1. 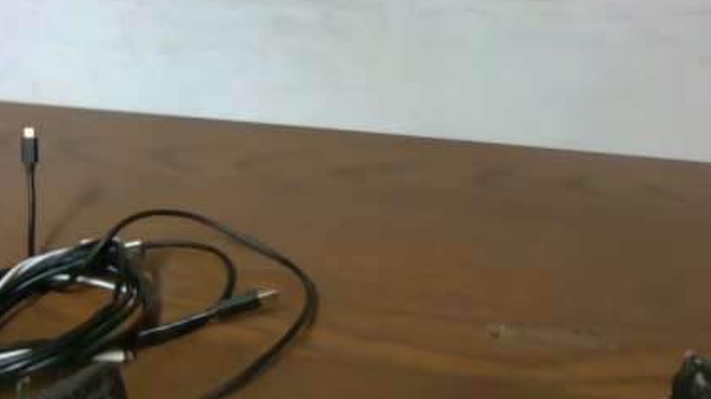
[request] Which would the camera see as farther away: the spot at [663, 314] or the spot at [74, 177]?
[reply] The spot at [74, 177]
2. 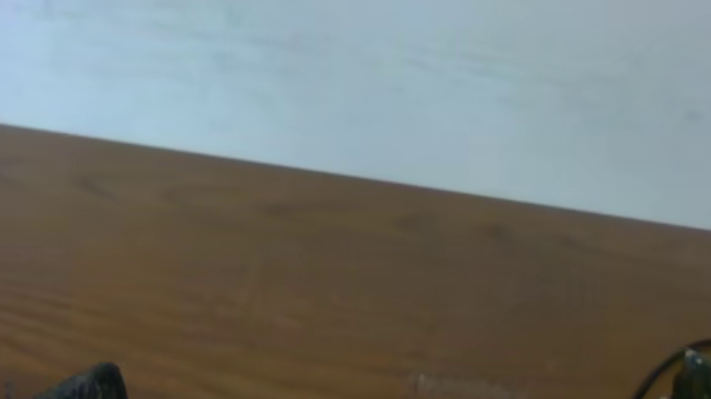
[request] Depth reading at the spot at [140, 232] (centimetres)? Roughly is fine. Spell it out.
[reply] Fifty centimetres
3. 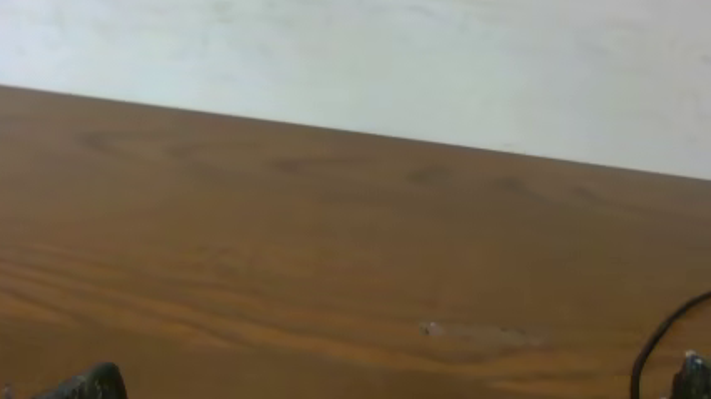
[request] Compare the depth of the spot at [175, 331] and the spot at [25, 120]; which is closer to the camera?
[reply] The spot at [175, 331]
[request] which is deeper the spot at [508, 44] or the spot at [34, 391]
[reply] The spot at [508, 44]
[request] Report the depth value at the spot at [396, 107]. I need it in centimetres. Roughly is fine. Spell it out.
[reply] Sixty-one centimetres
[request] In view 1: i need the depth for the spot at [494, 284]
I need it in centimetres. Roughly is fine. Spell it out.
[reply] Thirty-nine centimetres
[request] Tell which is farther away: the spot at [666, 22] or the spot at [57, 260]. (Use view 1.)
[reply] The spot at [666, 22]
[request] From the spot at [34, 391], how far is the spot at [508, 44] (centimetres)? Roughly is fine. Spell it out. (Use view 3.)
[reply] Fifty centimetres
